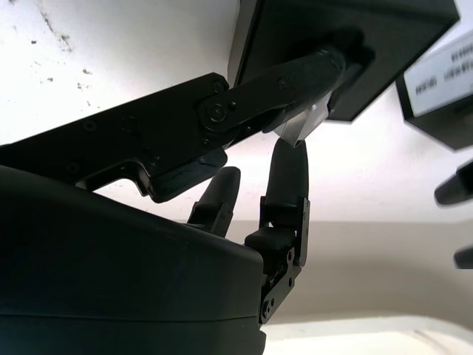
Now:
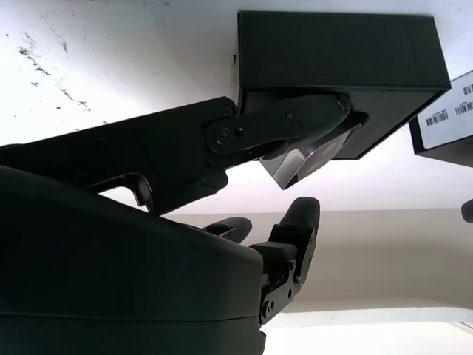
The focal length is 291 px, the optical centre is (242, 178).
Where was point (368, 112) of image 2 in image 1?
[376, 50]
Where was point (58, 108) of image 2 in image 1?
[34, 45]
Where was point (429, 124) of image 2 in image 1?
[418, 92]
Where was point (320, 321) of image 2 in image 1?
[288, 334]
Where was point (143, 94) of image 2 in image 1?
[137, 34]
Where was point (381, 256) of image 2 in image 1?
[347, 270]
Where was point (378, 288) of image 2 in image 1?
[344, 302]
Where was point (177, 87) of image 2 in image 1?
[175, 29]
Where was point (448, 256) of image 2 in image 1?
[408, 270]
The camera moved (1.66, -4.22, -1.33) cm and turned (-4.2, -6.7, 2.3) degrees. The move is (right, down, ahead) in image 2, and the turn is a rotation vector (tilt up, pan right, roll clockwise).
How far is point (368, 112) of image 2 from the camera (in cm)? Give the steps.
Match in image 1: (376, 50)
Lens distortion: small
Without the rotation = (376, 50) rotated by (4.2, 6.7, -2.3) degrees = (420, 8)
Parallax in y = 8 − 112 = -104 px
Pixels from centre = 8 − 178 = -170 px
Depth = (focal length × move down − pixels from centre × move ahead) ÷ parallax = (291 × (-4.22) − (-170) × (-1.33)) ÷ (-104) = (-1228.02 − 226.1) ÷ (-104) = -1454.12 ÷ (-104) = 14.0 cm
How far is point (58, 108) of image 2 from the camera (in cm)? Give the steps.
Match in image 1: (34, 45)
Lens distortion: small
Without the rotation = (34, 45) rotated by (4.2, 6.7, -2.3) degrees = (70, 37)
Parallax in y = 37 − 108 = -71 px
Pixels from centre = 37 − 178 = -141 px
Depth = (focal length × move down − pixels from centre × move ahead) ÷ parallax = (291 × (-4.22) − (-141) × (-1.33)) ÷ (-71) = (-1228.02 − 187.53) ÷ (-71) = -1415.55 ÷ (-71) = 19.9 cm
